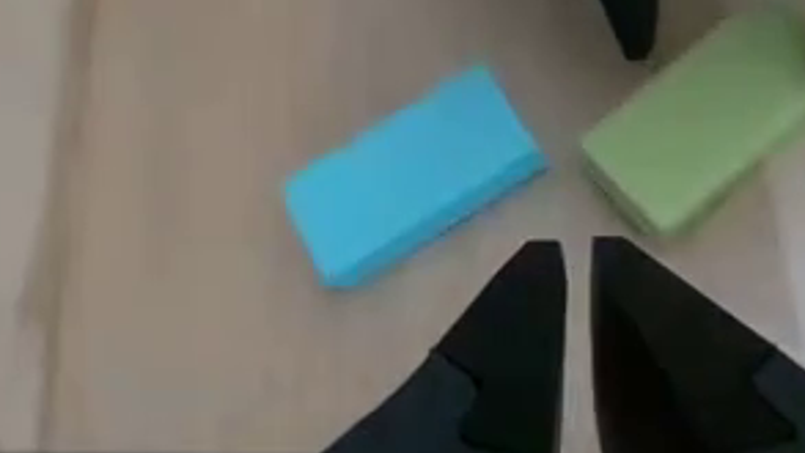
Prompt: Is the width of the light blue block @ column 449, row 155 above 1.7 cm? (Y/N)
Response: Y.

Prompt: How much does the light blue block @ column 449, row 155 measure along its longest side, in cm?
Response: 5.9 cm.

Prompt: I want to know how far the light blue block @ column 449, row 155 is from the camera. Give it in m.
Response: 0.216 m.

